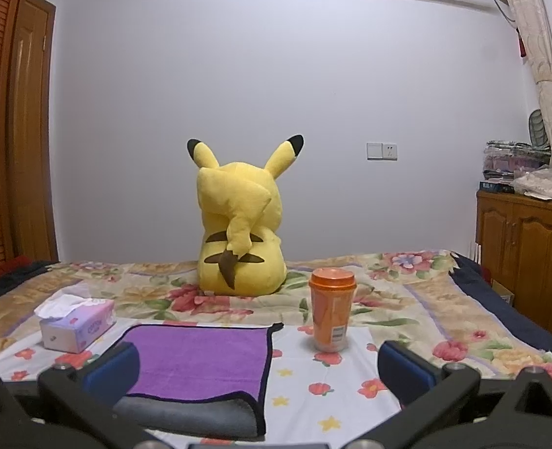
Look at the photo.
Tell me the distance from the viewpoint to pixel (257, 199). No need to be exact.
roughly 0.9 m
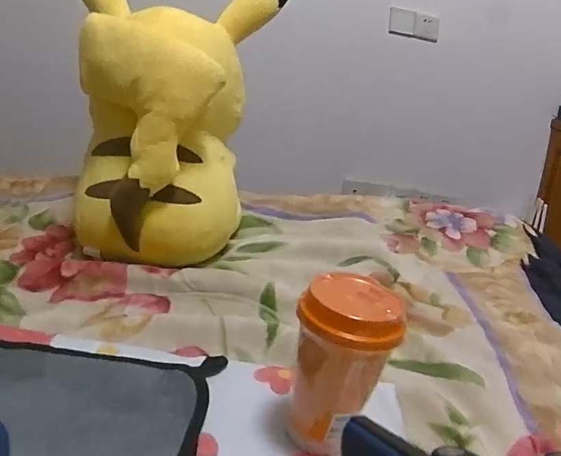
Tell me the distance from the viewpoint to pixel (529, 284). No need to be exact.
roughly 0.8 m
